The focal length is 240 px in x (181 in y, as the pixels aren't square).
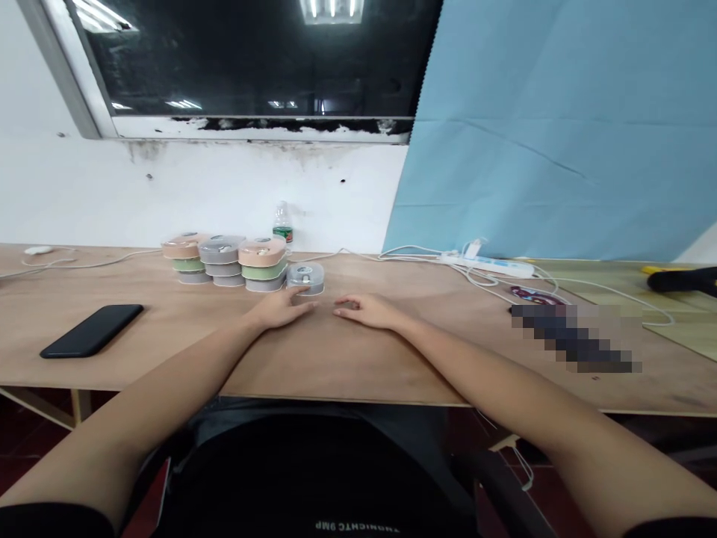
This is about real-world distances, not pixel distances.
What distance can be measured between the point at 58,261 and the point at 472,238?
127.9 centimetres

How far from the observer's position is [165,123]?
0.551m

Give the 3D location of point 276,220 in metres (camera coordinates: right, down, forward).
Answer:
(-0.251, -0.196, 0.689)

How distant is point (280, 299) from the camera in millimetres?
398

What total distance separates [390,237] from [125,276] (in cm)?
79.0

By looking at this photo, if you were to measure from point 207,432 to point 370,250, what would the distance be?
2.329 feet

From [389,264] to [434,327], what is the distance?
15.59 inches

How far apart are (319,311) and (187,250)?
35.7 cm

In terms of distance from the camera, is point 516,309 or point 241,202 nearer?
point 516,309

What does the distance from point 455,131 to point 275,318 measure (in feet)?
2.407

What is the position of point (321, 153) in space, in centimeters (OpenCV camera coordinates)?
(-10.1, -41.1, 63.4)

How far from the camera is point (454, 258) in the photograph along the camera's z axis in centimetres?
82.8

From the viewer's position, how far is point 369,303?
439 millimetres

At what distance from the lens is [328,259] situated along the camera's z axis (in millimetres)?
749

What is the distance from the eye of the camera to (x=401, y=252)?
85.1 centimetres

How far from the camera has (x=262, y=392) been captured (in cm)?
29.9

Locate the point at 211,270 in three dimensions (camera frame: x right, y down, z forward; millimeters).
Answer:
(-344, 5, 500)

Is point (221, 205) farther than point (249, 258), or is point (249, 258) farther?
point (221, 205)

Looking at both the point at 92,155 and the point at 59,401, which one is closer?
the point at 59,401

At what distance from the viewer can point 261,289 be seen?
0.528 meters

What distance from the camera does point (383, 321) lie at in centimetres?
41.8
